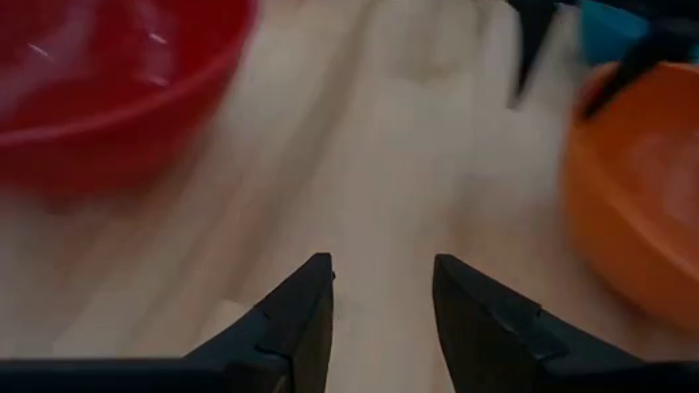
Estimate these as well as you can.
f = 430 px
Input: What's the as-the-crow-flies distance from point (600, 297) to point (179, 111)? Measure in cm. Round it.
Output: approx 30 cm
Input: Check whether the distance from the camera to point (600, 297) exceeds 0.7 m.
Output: no
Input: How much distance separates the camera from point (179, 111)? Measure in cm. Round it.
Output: Estimated at 23 cm.
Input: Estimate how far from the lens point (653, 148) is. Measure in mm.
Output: Roughly 311 mm from the viewpoint.
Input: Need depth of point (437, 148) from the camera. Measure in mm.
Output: 369 mm or so.
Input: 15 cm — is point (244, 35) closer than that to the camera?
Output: no
